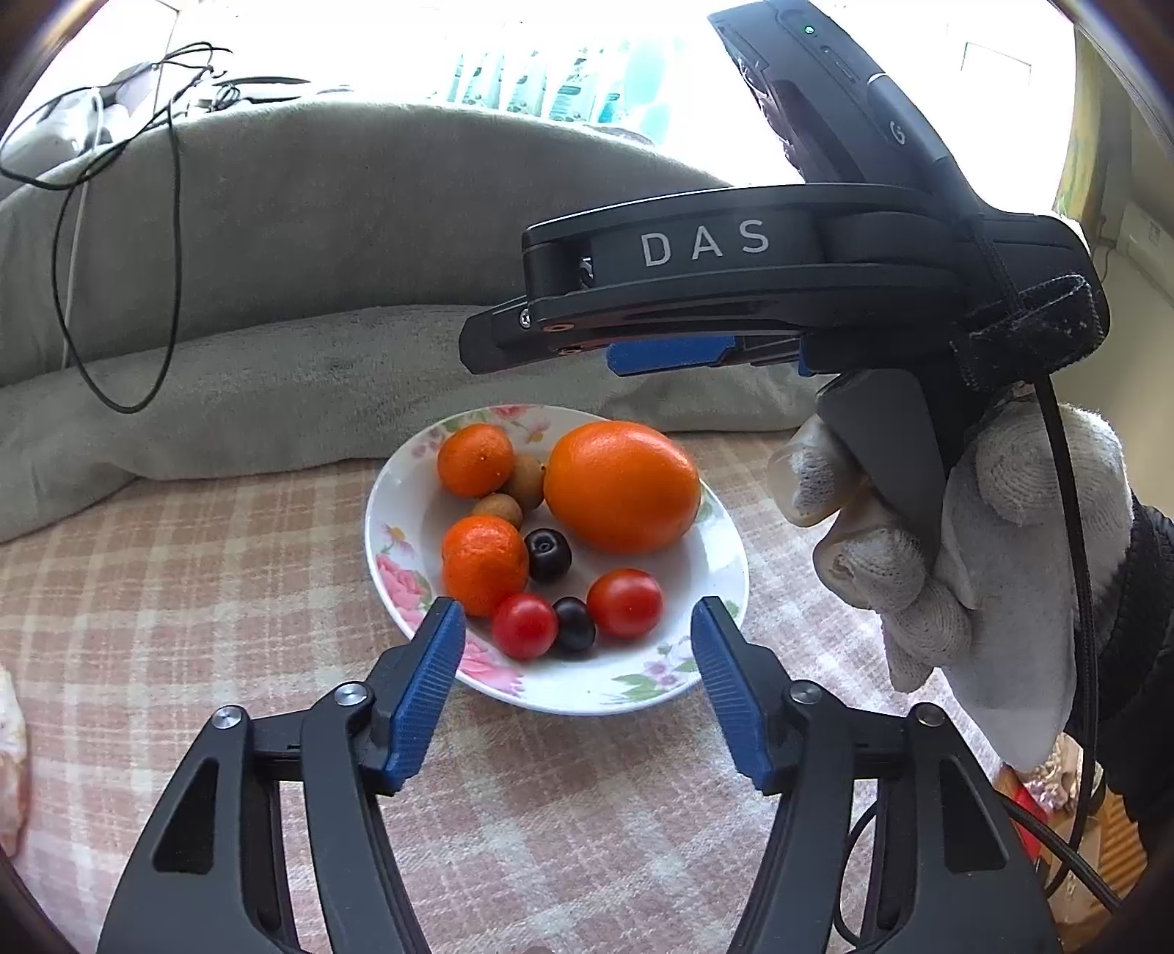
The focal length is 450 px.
Operator: Does the red cherry tomato seen at (625, 601) measure wider than 1.5cm across? Write 1 for yes and 0 for no.
Robot: 1
Operator: The red cherry tomato seen at (625, 601) is how far from the camera? Measure in centimeters. A rough figure will do.
Robot: 18
